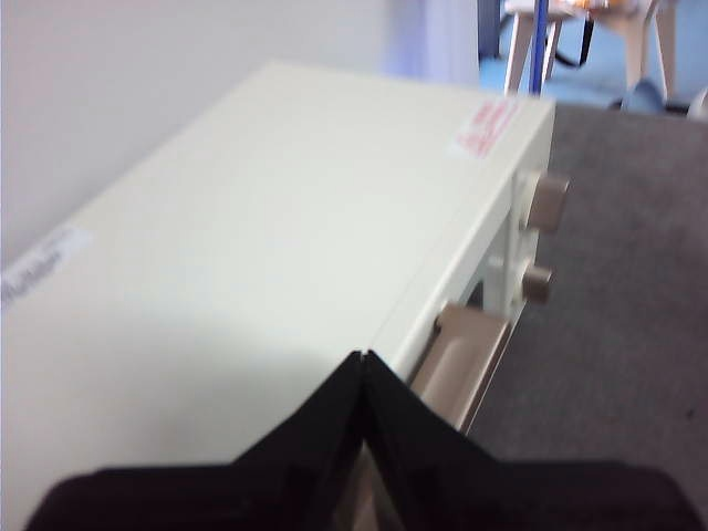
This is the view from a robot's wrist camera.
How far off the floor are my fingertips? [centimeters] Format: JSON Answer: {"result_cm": 25.1}
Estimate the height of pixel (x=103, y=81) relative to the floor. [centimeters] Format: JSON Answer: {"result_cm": 17.5}
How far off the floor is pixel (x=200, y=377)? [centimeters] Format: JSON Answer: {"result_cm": 20.1}
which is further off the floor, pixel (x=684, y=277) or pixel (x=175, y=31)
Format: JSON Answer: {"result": "pixel (x=175, y=31)"}
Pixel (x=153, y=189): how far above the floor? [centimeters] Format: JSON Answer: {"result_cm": 19.9}
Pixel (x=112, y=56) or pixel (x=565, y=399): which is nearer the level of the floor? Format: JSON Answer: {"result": "pixel (x=565, y=399)"}
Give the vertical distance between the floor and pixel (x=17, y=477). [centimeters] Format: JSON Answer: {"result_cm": 19.9}
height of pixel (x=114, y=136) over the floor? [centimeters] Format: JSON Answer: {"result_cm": 13.0}
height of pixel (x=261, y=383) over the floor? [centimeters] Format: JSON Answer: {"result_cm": 20.1}
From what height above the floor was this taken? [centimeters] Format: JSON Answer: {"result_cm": 36.1}
